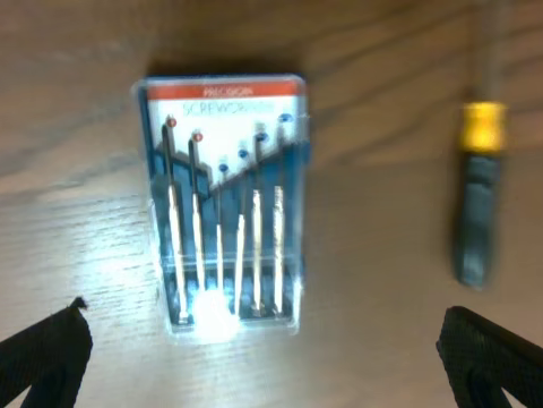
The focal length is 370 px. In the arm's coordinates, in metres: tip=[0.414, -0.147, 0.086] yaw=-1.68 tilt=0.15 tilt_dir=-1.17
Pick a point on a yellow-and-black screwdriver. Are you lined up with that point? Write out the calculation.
Yellow-and-black screwdriver: at (482, 143)
Where the gripper would land: (237, 209)
Gap right in the picture ≈ 0.115 m
Gap up in the picture ≈ 0.032 m
Picture right, in the arm's axes = (cos(yaw), sin(yaw)) = (cos(-1.68), sin(-1.68)) = (-0.109, -0.994)
Picture up, in the arm's axes = (-sin(yaw), cos(yaw)) = (0.994, -0.109)
Move = gap right × picture right + gap up × picture up = 0.115 × (-0.109, -0.994) + 0.032 × (0.994, -0.109) = (0.019, -0.118) m
New position = tip + move = (0.414, -0.147) + (0.019, -0.118) = (0.433, -0.265) m
Distance to move = √(0.019² + (-0.118)²) = 0.120 m
Lined up (within 0.02 m)? 0.120 ≥ 0.02, so no
